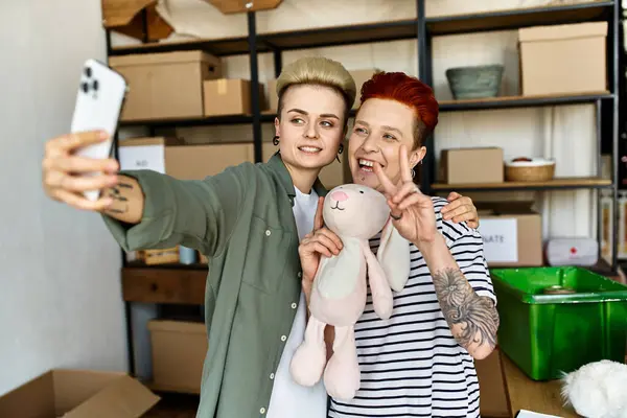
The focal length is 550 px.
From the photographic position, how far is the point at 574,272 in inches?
68.4

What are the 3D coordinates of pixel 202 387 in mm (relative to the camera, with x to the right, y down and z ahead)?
(-232, 371, 1147)

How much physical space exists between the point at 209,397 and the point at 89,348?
1.92 meters

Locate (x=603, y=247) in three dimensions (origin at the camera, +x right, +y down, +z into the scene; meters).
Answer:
(1.53, 0.20, 2.91)

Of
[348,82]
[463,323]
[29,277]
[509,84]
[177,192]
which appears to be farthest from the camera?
[509,84]

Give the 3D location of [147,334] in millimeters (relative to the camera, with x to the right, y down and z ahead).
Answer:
(-984, 748, 3275)

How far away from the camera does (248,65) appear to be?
10.7ft

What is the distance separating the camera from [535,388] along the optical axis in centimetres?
142

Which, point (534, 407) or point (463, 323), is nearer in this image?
point (463, 323)

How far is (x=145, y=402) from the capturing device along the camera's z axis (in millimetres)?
2221

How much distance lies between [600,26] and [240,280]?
2.13 meters

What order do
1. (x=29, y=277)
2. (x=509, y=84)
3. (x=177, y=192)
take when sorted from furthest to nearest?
(x=509, y=84) > (x=29, y=277) > (x=177, y=192)

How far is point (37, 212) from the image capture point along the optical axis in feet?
7.80

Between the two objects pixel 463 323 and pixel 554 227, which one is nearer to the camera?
pixel 463 323

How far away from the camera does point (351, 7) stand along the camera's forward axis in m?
3.07

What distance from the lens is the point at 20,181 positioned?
90.0 inches

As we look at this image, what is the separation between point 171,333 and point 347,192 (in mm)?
2183

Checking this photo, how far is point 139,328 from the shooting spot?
3.21m

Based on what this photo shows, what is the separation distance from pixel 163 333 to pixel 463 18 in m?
2.21

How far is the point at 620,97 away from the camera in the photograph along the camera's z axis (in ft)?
9.25

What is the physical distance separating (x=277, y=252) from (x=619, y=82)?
2453mm

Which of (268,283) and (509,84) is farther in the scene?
(509,84)

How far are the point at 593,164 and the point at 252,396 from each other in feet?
8.06
